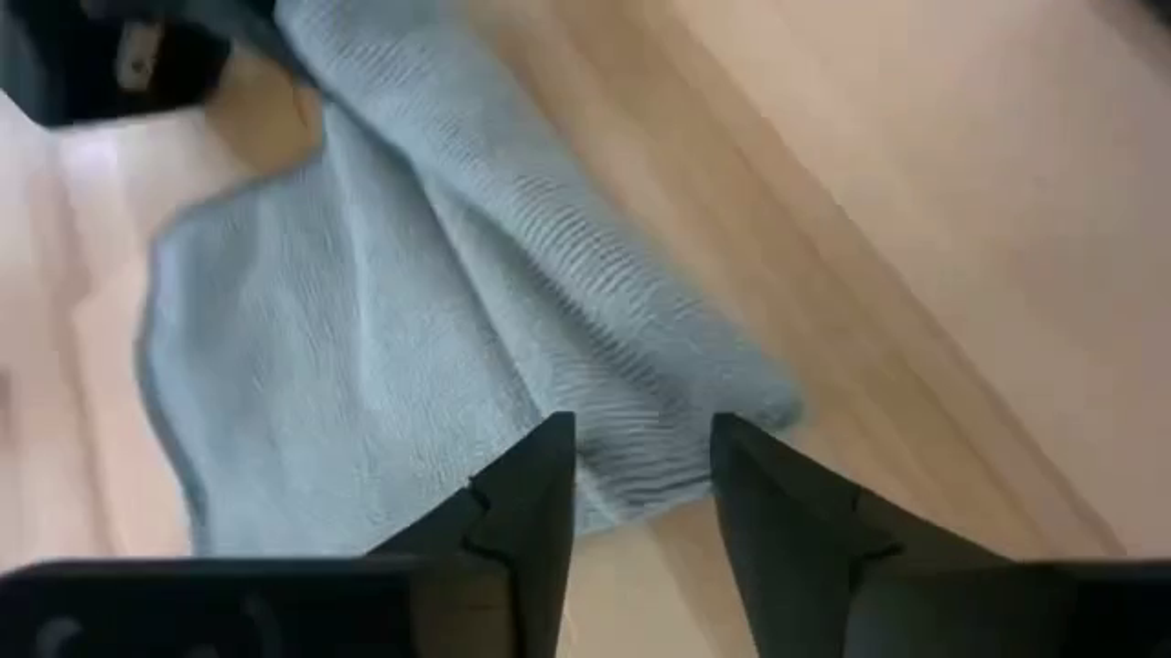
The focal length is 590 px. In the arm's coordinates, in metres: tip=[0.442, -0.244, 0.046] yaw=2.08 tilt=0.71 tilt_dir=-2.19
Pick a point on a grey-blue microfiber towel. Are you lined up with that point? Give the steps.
Grey-blue microfiber towel: at (412, 298)
Going straight down, the gripper lands at: (672, 447)
Error right in the picture ~ -0.072 m
Error up in the picture ~ 0.043 m
Picture right, in the arm's axes = (cos(yaw), sin(yaw)) = (cos(2.08), sin(2.08)) = (-0.487, 0.873)
Picture up, in the arm's axes = (-sin(yaw), cos(yaw)) = (-0.873, -0.487)
Move = error right * picture right + error up * picture up = -0.072 * (-0.487, 0.873) + 0.043 * (-0.873, -0.487) = (-0.002, -0.084) m
Goal = tip + move = (0.442, -0.244) + (-0.002, -0.084) = (0.440, -0.328) m
Distance to move = sqrt((-0.002)**2 + (-0.084)**2) = 0.084 m
Lined up (within 0.02 m)? 0.084 >= 0.02, so no
